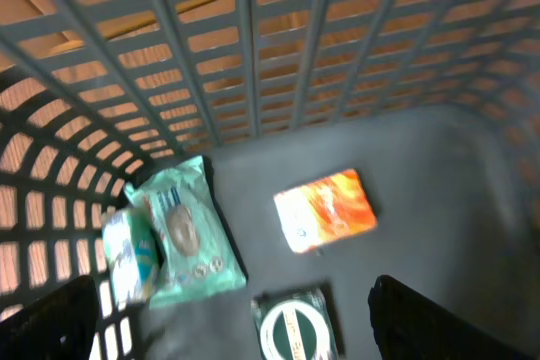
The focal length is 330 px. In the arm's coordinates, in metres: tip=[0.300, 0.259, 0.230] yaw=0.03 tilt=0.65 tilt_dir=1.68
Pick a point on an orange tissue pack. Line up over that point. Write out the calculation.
Orange tissue pack: pixel (325, 213)
Spot straight below the gripper: (241, 260)
Offset right in the image ≈ 0.074 m
Offset up in the image ≈ 0.042 m
Image right, in the arm's axes = (cos(yaw), sin(yaw)) = (cos(0.03), sin(0.03)) = (1.000, 0.030)
Image up, in the arm's axes = (-sin(yaw), cos(yaw)) = (-0.030, 1.000)
Move = offset right × image right + offset up × image up = 0.074 × (1.000, 0.030) + 0.042 × (-0.030, 1.000) = (0.073, 0.044) m
New position = tip + move = (0.300, 0.259) + (0.073, 0.044) = (0.373, 0.303) m
Distance to move = √(0.073² + 0.044²) = 0.085 m
Already lined up (within 0.02 m)? 0.085 ≥ 0.02, so no
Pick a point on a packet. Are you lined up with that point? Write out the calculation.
Packet: pixel (201, 273)
Spot straight below the gripper: (241, 260)
Offset right in the image ≈ -0.033 m
Offset up in the image ≈ -0.011 m
Image right, in the arm's axes = (cos(yaw), sin(yaw)) = (cos(0.03), sin(0.03)) = (1.000, 0.030)
Image up, in the arm's axes = (-sin(yaw), cos(yaw)) = (-0.030, 1.000)
Move = offset right × image right + offset up × image up = -0.033 × (1.000, 0.030) + (-0.011) × (-0.030, 1.000) = (-0.033, -0.012) m
New position = tip + move = (0.300, 0.259) + (-0.033, -0.012) = (0.267, 0.247) m
Distance to move = √((-0.033)² + (-0.012)²) = 0.035 m
Lined up (within 0.02 m)? 0.035 ≥ 0.02, so no
